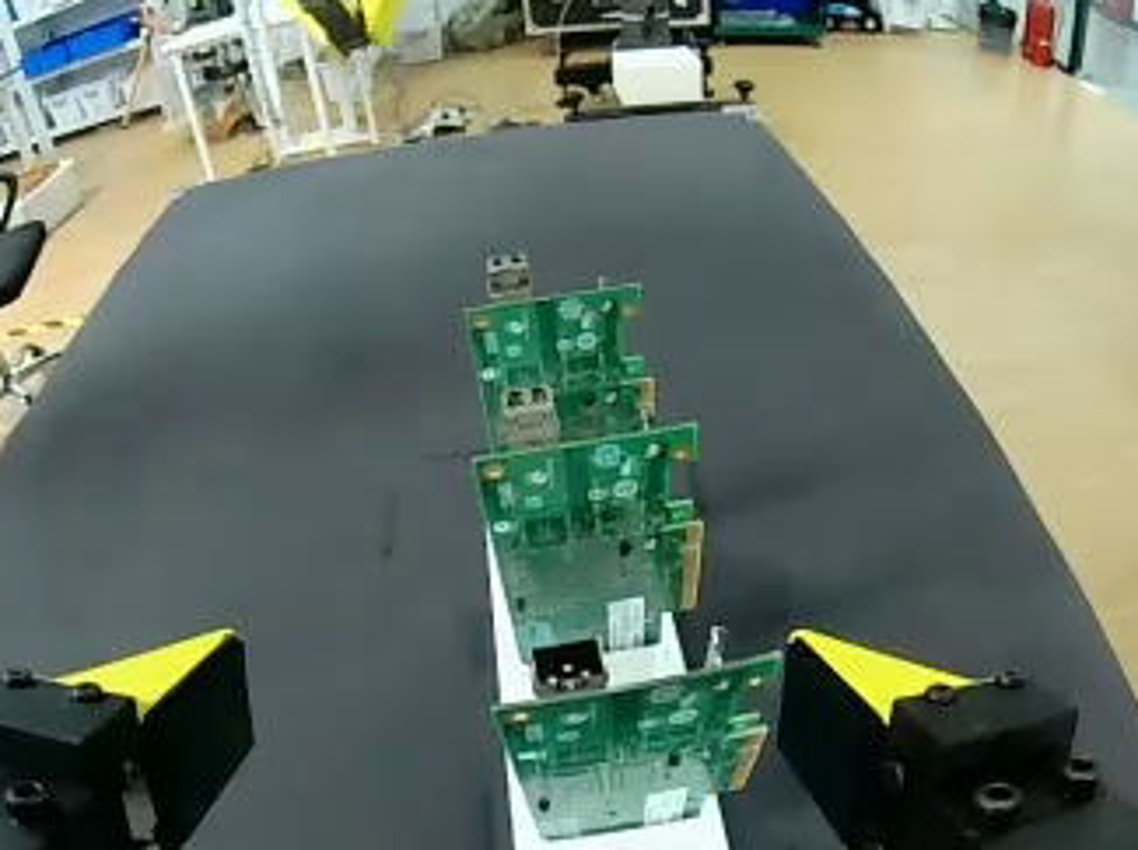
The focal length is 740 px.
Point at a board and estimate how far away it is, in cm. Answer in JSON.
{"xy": [600, 550], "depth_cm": 24.1}
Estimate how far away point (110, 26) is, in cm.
333.1
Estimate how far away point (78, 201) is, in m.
2.935
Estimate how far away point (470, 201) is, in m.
0.659
